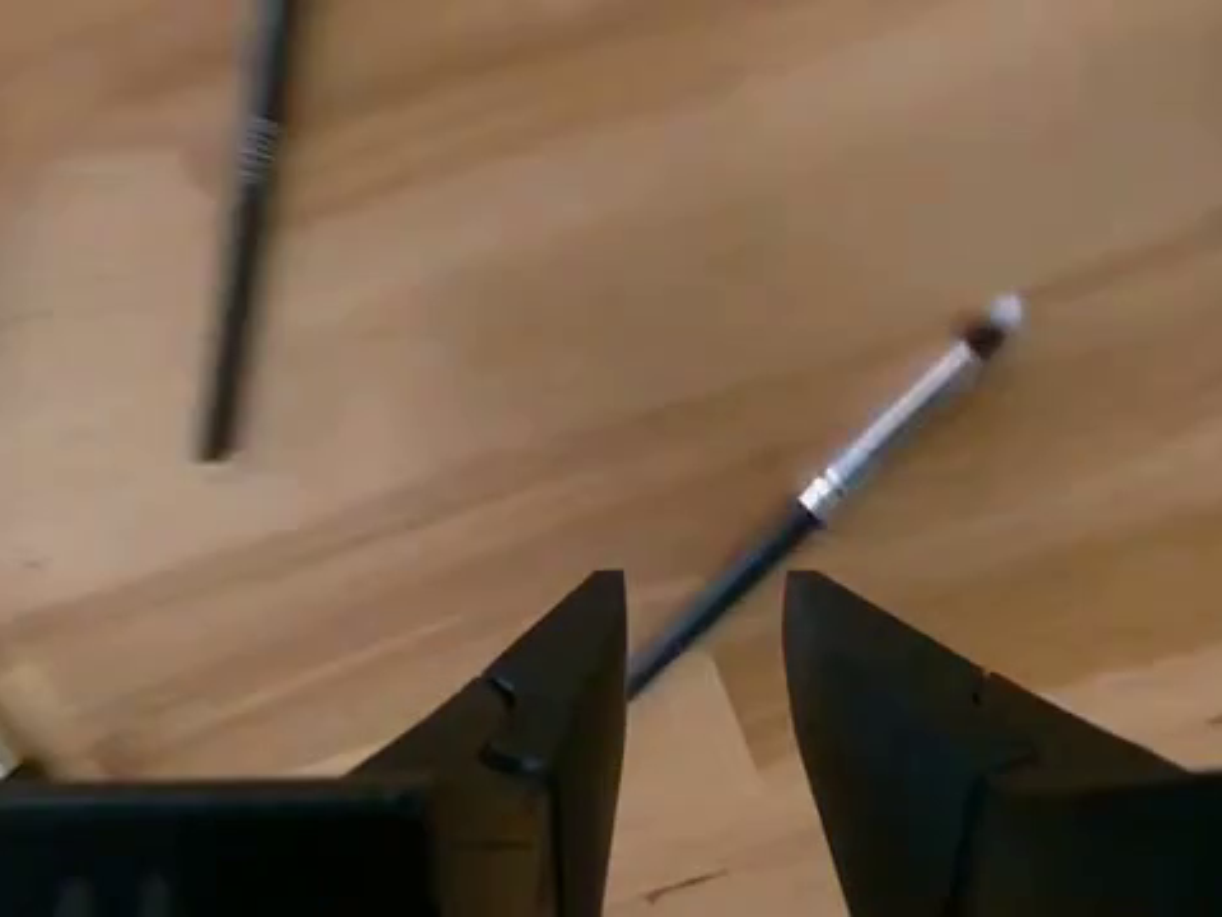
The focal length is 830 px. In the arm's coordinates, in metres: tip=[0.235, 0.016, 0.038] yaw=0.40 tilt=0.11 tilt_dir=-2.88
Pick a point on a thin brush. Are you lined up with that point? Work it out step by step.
Thin brush: at (854, 464)
Where the gripper would land: (728, 469)
Offset right in the picture ≈ 0.022 m
Offset up in the picture ≈ 0.001 m
Picture right, in the arm's axes = (cos(yaw), sin(yaw)) = (cos(0.40), sin(0.40)) = (0.921, 0.389)
Picture up, in the arm's axes = (-sin(yaw), cos(yaw)) = (-0.389, 0.921)
Move = offset right · picture right + offset up · picture up = 0.022 · (0.921, 0.389) + 0.001 · (-0.389, 0.921) = (0.020, 0.009) m
Target = tip + move = (0.235, 0.016) + (0.020, 0.009) = (0.255, 0.025) m
Length of the move = √(0.020² + 0.009²) = 0.022 m
Lined up (within 0.02 m)? 0.022 ≥ 0.02, so no
